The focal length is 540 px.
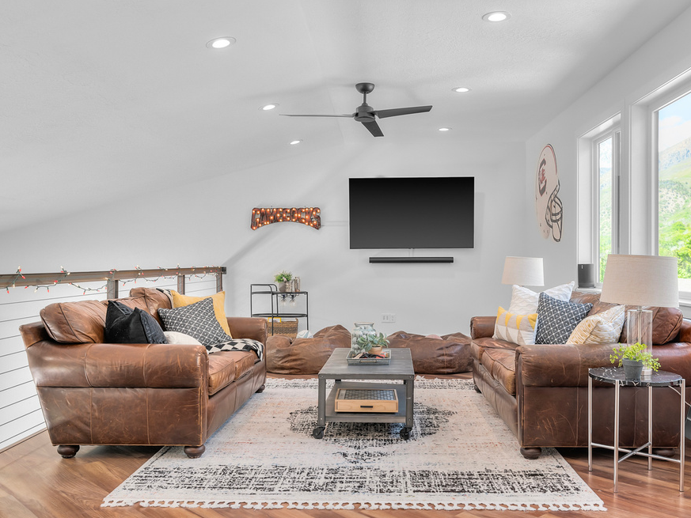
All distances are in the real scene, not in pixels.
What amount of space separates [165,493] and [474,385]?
9.07 feet

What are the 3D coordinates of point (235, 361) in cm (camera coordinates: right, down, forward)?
(-70, 66, 347)

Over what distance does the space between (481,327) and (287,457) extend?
7.03ft

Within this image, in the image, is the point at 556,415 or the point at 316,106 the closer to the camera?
the point at 556,415

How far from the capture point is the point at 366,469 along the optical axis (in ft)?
9.05

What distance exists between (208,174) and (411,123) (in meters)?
2.75

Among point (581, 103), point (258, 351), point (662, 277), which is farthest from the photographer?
point (581, 103)

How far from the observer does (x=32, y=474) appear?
2.77m

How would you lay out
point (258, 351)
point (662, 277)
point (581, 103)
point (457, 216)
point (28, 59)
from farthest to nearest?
point (457, 216), point (581, 103), point (258, 351), point (28, 59), point (662, 277)

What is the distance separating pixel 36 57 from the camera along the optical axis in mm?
3087

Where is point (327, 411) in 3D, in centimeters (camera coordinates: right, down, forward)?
(-11, 93, 331)

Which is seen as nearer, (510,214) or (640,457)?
(640,457)

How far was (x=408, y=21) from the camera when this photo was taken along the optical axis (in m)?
3.41

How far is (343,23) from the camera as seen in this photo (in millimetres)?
3459

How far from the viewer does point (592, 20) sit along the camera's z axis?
331cm

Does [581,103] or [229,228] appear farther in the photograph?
[229,228]

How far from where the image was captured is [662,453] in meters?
2.81

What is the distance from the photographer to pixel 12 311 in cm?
701

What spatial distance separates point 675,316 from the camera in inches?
114

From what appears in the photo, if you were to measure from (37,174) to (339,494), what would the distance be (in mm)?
4232

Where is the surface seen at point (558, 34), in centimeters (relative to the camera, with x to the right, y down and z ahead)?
(141, -149, 352)

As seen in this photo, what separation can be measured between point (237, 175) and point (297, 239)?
1174mm

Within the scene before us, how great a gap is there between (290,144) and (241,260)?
5.82ft
